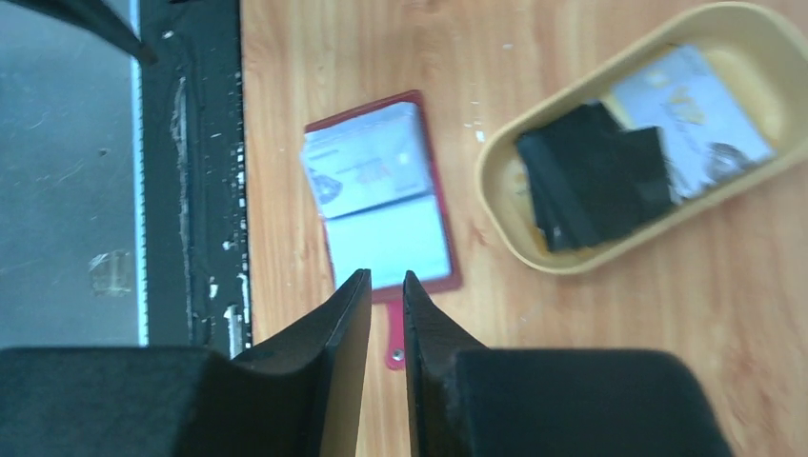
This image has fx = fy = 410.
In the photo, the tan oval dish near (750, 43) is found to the right of the gripper.
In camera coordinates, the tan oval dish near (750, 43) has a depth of 249 millimeters.
